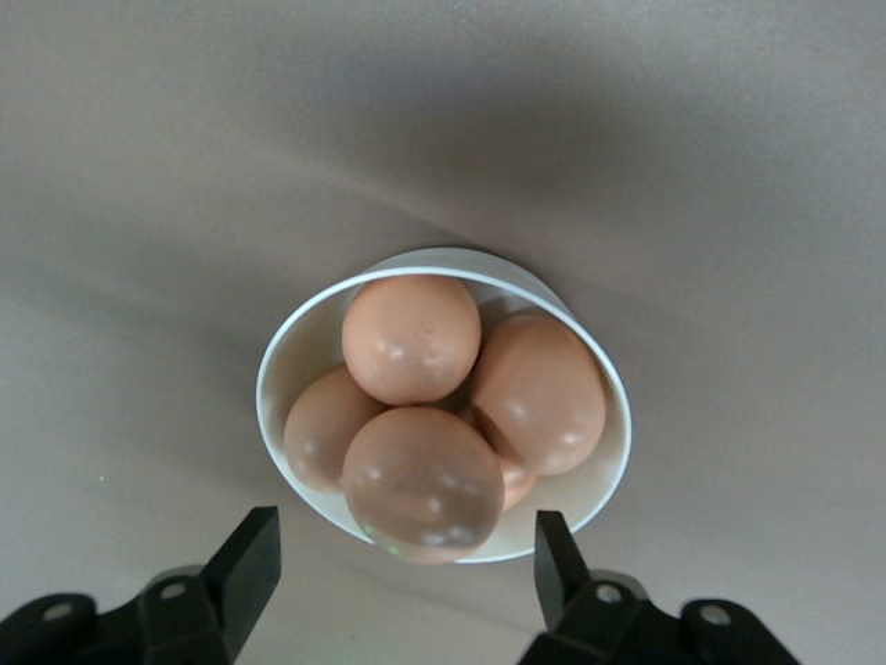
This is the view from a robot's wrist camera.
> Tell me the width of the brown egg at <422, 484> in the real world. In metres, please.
Looks like 0.047 metres.
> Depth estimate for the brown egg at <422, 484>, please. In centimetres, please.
Its depth is about 14.1 centimetres.
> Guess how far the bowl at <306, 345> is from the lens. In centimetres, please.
Estimated at 18.4 centimetres.
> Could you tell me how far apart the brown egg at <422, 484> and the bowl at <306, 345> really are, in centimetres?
Somewhere around 7.0 centimetres.
